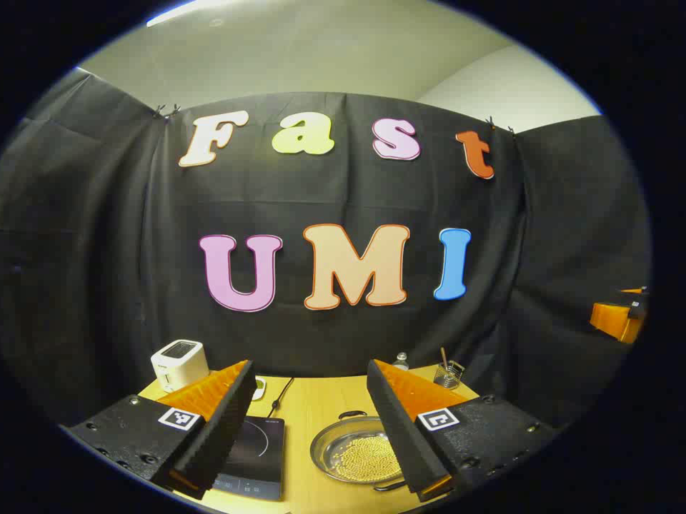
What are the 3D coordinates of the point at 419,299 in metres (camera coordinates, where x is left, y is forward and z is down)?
(-0.289, 0.804, 0.175)

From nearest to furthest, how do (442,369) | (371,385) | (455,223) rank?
(371,385)
(442,369)
(455,223)

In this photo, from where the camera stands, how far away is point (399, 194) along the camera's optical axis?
79.3 centimetres

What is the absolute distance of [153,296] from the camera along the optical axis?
0.660 meters

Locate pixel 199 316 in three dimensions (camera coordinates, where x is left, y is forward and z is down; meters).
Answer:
(0.530, 0.701, 0.254)

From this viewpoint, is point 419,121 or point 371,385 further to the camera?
point 419,121

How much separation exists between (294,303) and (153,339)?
0.653m

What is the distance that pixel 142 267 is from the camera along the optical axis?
2.155ft

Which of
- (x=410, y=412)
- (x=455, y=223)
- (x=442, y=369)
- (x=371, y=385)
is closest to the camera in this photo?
(x=410, y=412)

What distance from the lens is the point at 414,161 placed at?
80.3cm

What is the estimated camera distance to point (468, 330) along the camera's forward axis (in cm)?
80.0

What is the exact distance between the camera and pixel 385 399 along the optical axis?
0.323ft

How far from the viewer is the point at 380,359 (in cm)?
79.5

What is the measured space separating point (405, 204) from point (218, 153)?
753mm

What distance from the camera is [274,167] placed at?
2.431 feet

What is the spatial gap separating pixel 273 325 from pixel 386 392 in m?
0.718

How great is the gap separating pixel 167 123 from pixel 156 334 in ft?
3.727

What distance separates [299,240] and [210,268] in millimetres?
340

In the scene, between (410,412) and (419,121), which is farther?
(419,121)

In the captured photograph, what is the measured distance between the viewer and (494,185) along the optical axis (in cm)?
81.7

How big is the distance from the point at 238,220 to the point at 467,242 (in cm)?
86.5

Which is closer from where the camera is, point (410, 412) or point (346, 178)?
point (410, 412)

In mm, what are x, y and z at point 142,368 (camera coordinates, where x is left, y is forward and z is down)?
(821, 562, 538)
